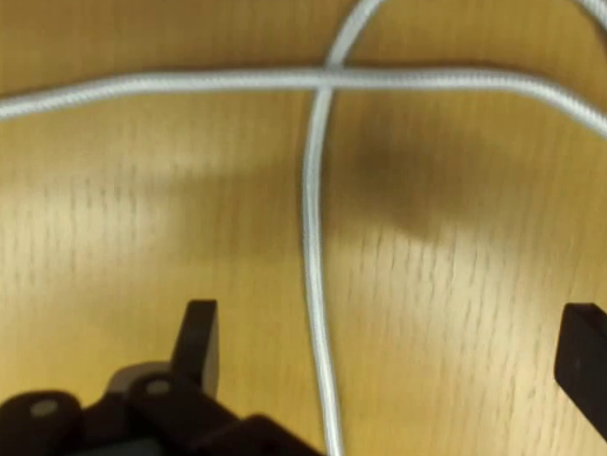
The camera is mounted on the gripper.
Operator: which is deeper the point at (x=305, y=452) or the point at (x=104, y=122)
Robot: point at (x=104, y=122)
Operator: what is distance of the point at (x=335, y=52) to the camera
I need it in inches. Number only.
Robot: 8.3
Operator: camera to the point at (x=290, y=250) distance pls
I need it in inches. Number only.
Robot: 9.0
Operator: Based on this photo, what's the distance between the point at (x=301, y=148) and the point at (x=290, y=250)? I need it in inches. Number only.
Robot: 1.4
